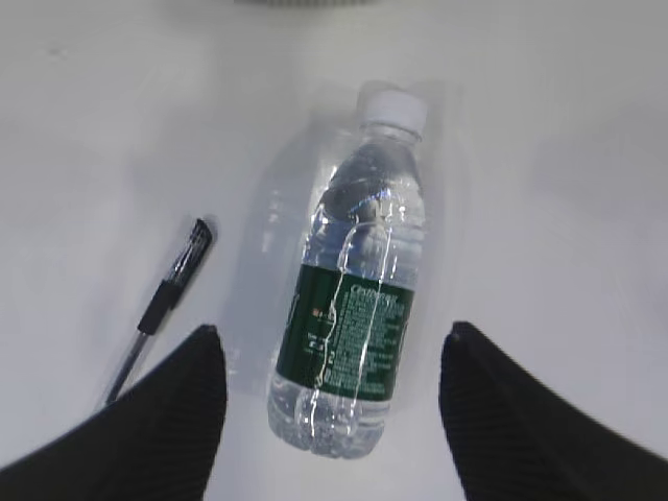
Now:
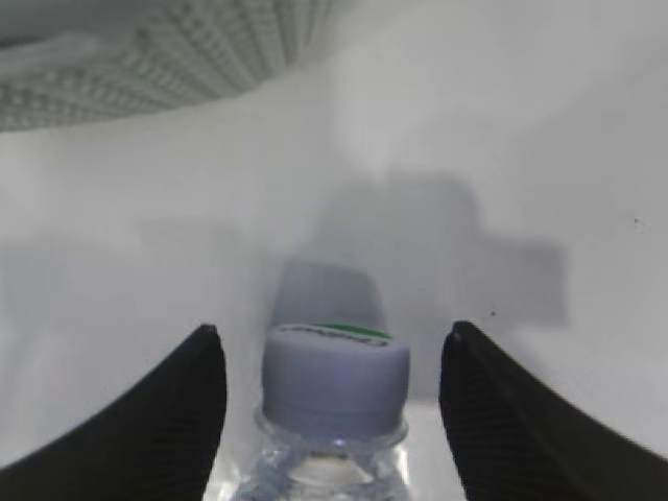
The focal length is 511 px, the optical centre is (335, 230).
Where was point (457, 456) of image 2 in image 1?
on the gripper
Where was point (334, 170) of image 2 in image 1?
[399, 53]
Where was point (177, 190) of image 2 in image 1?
[325, 50]
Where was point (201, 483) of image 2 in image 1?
on the gripper
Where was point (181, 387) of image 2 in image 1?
on the gripper
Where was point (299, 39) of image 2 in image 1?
out of view
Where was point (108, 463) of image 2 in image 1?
on the gripper
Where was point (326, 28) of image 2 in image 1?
out of view
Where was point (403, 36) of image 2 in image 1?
out of view
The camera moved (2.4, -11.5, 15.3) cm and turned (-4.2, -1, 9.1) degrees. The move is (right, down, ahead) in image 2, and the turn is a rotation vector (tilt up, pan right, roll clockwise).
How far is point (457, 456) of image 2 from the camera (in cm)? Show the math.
In image 1: it moves with the camera, so can't triangulate
Depth ≈ 10.8 cm
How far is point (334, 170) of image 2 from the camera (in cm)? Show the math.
In image 1: (399, 53)
Lens distortion: small
Without the rotation = (399, 53) rotated by (4.2, 1, -9.1) degrees = (377, 1)
Parallax in y = 1 − 170 = -169 px
Pixels from centre = 1 − 230 = -229 px
Depth = (focal length × move down − pixels from centre × move ahead) / parallax = (511 × (-11.5) − (-229) × 15.3) / (-169) = (-5876.5 − (-3503.7)) / (-169) = -2372.8 / (-169) = 14.0 cm
